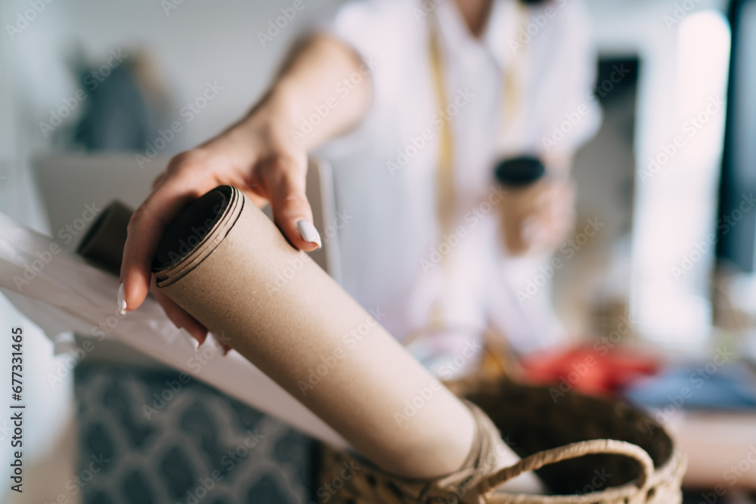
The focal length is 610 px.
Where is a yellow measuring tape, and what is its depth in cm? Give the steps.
Position in the image: (449, 140)
Opposite edges: (431, 324), (519, 4)
Size in pixels = sqrt((519 - 431)^2 + (324 - 4)^2) = 332 px
Actual size: about 59.9 cm
Depth = focal length * actual size / size in pixels = 610 * 59.9 / 332 = 110.1 cm
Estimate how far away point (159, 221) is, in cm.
40.8
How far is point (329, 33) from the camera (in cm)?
78.4
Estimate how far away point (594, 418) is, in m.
0.60
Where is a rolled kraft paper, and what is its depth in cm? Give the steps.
Position in the image: (309, 335)
Opposite edges: (175, 220), (459, 467)
Size in pixels = sqrt((459 - 175)^2 + (467 - 220)^2) = 376 px
Actual size: about 26.3 cm
Depth = focal length * actual size / size in pixels = 610 * 26.3 / 376 = 42.7 cm
